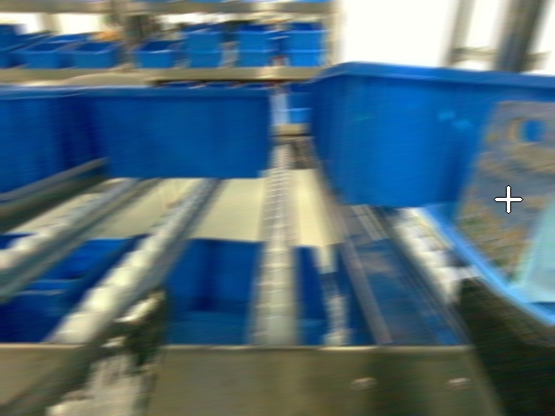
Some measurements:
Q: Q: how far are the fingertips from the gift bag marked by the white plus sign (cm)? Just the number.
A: 26.9
